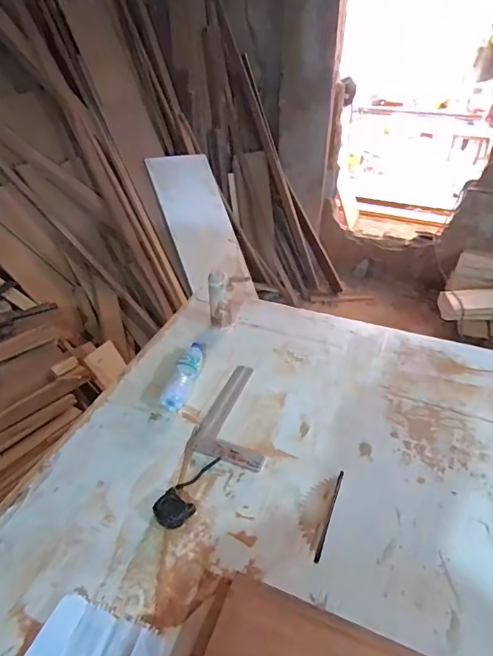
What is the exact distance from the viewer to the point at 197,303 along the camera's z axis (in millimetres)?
1465

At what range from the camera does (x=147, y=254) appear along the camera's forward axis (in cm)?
234.4

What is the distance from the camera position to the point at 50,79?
2.082m

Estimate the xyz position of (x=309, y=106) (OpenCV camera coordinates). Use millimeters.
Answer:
(358, -1266, 2470)

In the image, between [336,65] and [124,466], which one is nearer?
[124,466]

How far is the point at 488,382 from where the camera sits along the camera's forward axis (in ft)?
3.780

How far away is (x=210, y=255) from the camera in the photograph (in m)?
2.319

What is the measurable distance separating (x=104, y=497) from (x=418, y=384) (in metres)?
0.821

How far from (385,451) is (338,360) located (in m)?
0.319

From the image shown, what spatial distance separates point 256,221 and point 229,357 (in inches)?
67.70

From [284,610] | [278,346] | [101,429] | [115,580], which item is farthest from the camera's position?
[278,346]

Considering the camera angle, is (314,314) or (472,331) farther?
(472,331)

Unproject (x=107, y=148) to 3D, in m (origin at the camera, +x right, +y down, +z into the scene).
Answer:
(-0.722, -0.931, 2.244)

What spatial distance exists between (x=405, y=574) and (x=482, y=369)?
669 millimetres

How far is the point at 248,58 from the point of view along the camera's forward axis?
235.2cm

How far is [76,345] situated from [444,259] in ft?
6.875

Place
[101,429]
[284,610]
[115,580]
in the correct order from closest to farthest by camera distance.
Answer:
1. [284,610]
2. [115,580]
3. [101,429]

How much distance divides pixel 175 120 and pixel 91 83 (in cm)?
47.9

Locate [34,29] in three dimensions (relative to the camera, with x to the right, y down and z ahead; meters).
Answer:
(-0.988, -1.390, 2.012)

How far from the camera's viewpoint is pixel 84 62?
2108 mm

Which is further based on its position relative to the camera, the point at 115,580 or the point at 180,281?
the point at 180,281

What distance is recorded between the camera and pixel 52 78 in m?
2.089

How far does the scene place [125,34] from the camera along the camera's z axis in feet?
7.313
